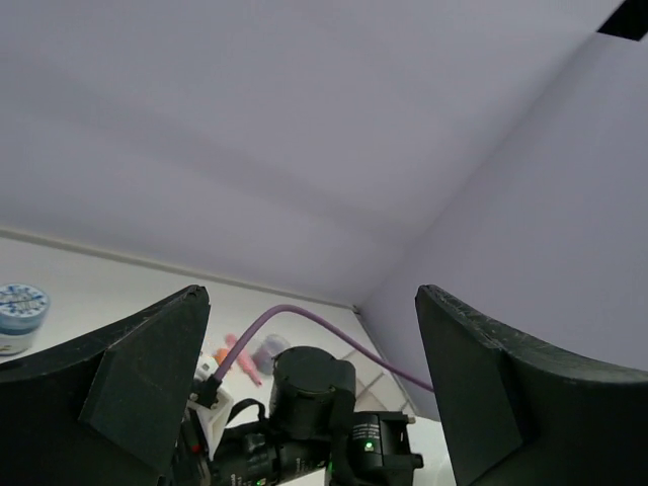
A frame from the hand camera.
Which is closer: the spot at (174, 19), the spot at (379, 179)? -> the spot at (174, 19)
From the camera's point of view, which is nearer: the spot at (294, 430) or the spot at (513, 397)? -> the spot at (513, 397)
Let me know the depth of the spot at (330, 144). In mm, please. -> about 832 millimetres
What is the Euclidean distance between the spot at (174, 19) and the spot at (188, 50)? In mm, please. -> about 45 millimetres
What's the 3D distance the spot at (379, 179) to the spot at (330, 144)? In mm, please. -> about 172 millimetres
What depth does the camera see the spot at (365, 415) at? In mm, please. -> about 384 millimetres
